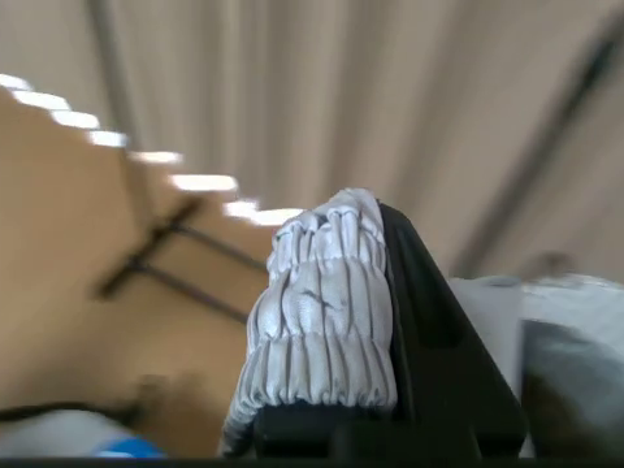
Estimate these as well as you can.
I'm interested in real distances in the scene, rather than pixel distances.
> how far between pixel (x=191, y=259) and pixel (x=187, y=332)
0.195 m
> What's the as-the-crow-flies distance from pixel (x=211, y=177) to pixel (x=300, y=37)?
0.518 m
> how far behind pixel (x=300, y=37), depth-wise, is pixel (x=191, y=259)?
0.269 m
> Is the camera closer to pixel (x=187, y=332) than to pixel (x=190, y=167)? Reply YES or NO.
YES
